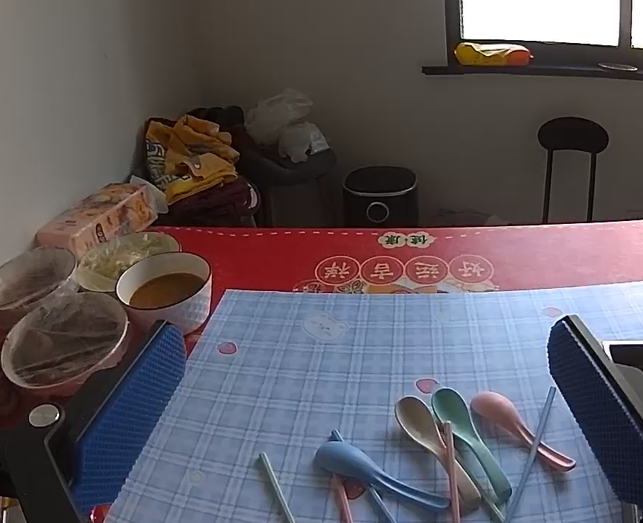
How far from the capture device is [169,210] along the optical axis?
1003 millimetres

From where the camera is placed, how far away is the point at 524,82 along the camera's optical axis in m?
1.268

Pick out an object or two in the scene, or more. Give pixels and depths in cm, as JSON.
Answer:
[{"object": "blue chopstick", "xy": [525, 473], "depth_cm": 37.5}, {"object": "blue spoon", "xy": [358, 466], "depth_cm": 40.8}, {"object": "pink spoon", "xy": [504, 419], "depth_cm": 43.1}, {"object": "red table", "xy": [512, 251], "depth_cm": 72.6}, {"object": "green spoon", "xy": [460, 419], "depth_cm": 44.6}, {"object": "beige spoon", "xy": [417, 422], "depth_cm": 45.0}]

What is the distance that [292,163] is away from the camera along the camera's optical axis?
129.1 cm

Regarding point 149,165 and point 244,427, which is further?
point 149,165

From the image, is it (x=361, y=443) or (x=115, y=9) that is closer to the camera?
(x=361, y=443)

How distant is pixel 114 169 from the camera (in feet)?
3.389

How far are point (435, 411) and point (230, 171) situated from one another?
0.820 meters

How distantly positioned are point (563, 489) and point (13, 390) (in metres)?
0.671

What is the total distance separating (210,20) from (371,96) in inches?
24.53

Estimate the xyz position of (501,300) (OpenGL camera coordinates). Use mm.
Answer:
(260, -63, -619)

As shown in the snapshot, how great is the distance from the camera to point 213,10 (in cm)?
132.7

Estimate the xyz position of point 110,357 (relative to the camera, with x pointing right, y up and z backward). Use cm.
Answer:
(-25.8, -12.4, -50.1)

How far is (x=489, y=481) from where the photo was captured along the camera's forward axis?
15.11 inches

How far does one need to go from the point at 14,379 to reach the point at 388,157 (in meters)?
1.299

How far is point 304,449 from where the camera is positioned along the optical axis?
45.3 cm

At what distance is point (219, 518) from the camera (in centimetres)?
38.4

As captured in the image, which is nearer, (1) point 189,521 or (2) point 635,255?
(1) point 189,521
